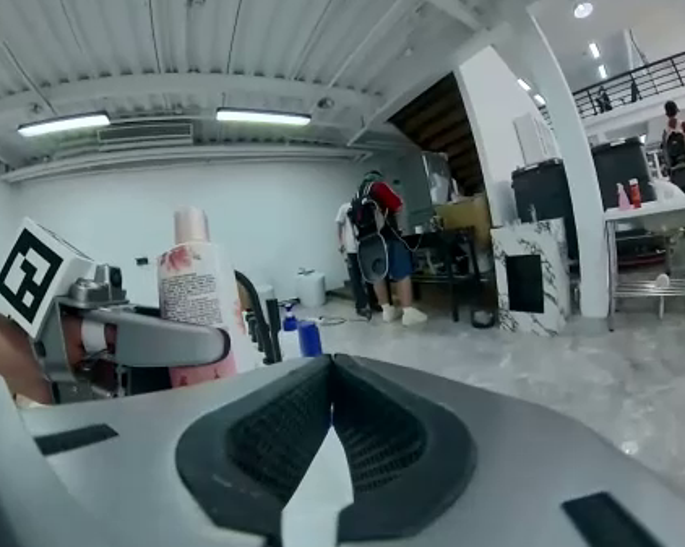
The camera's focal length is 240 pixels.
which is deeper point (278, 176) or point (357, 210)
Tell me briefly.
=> Farther: point (278, 176)
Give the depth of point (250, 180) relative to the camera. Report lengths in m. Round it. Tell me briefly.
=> The depth is 3.7 metres.
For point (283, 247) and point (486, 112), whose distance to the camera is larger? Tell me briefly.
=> It's point (283, 247).
